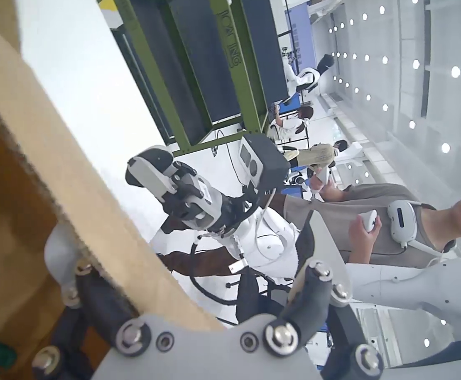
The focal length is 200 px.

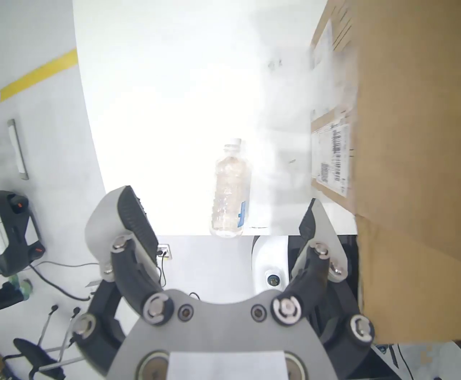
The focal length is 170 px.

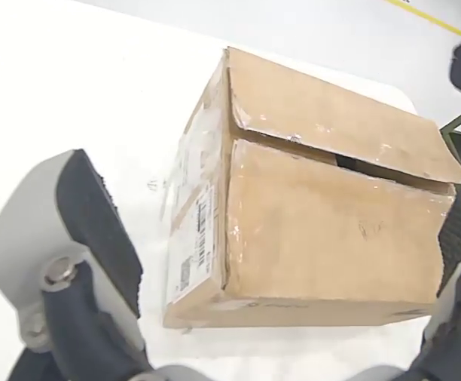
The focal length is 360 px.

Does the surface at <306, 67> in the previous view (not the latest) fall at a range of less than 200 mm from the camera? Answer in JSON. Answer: {"value": false}
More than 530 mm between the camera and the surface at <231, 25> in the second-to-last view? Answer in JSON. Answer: {"value": false}
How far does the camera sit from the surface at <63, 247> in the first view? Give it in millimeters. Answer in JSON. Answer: {"value_mm": 75}
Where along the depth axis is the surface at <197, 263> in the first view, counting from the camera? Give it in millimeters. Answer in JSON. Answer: {"value_mm": 1035}
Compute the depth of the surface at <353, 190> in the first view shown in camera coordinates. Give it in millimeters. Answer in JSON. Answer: {"value_mm": 999}
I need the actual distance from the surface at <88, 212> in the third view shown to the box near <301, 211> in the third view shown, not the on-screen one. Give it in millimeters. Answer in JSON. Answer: {"value_mm": 217}
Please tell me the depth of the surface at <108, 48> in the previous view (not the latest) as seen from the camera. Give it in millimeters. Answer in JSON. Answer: {"value_mm": 335}
